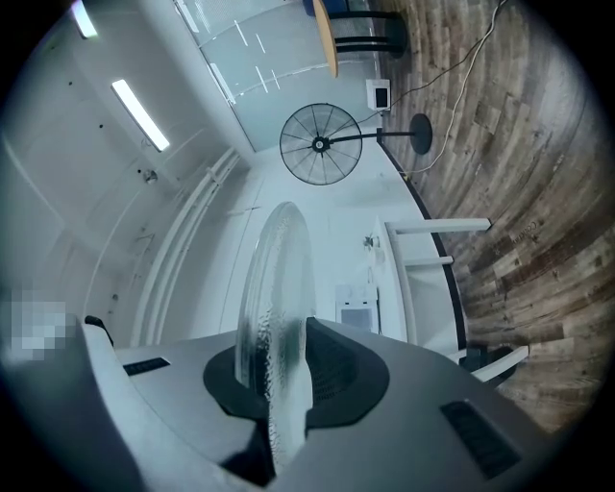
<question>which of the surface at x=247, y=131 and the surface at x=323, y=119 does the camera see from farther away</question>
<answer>The surface at x=247, y=131.</answer>
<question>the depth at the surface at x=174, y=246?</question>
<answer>Roughly 4.2 ft.</answer>
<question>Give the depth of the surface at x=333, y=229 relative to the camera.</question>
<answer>Roughly 4.5 ft.</answer>
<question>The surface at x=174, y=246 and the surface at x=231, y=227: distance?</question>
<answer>Roughly 2.4 ft.</answer>
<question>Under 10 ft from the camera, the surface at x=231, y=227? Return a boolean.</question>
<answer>True</answer>
